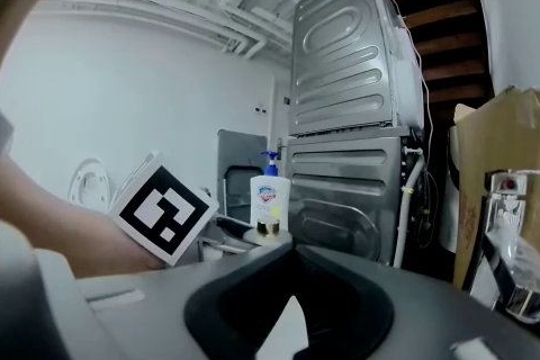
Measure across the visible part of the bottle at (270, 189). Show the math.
True span ≈ 8.7 cm
Edge pixels: (251, 189), (289, 190)
Apparent span = √((289 - 251)² + (190 - 189)²) = 38 px
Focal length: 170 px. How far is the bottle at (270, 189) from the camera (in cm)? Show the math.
Depth = focal length × true span / apparent span = 170 × 8.7 / 38 = 38.9 cm
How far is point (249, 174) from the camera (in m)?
1.993
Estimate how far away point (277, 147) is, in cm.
251.7
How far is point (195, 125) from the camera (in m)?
1.713
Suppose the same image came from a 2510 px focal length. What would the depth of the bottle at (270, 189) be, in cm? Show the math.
Depth = focal length × true span / apparent span = 2510 × 8.7 / 38 = 574.7 cm
